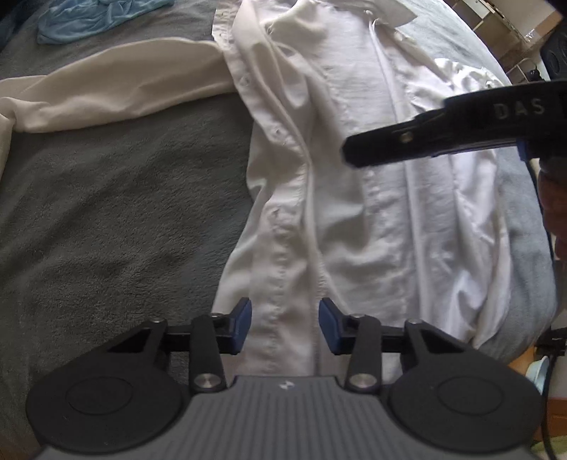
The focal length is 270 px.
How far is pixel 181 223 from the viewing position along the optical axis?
0.564 feet

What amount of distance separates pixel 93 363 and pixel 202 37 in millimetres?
319

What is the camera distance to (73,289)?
0.463 feet

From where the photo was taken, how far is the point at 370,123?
0.776 ft

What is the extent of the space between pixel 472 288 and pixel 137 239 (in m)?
0.313

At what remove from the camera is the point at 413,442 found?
0.039 metres

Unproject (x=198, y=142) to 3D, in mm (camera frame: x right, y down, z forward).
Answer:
(-68, -86, 190)

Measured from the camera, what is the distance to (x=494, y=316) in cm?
23.6

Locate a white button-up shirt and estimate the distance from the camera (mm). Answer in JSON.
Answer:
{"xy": [354, 184], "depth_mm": 214}

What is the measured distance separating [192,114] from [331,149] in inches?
4.85

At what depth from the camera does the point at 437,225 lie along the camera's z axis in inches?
9.25

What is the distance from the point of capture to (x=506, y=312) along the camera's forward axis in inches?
9.91

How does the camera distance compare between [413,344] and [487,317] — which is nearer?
[413,344]

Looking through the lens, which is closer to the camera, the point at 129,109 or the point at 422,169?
the point at 129,109

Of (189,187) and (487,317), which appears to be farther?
(487,317)

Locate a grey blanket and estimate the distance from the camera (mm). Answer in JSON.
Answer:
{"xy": [117, 212], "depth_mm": 161}

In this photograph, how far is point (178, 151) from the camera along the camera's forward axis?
183 mm

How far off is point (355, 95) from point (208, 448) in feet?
0.984

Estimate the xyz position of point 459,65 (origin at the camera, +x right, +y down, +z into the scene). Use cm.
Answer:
(37.7, -40.3, 37.7)
